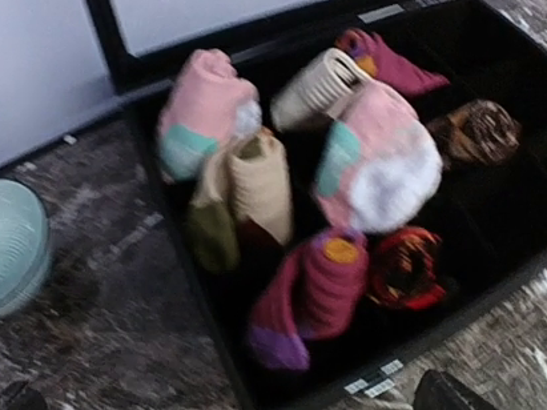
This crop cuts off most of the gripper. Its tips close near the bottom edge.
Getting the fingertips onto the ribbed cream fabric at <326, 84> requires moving 2.8 inches right, 0.5 inches up and 9.9 inches forward.
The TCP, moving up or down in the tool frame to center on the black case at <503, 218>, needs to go 2.4 inches down.
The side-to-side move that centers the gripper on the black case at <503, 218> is 7.8 inches right.
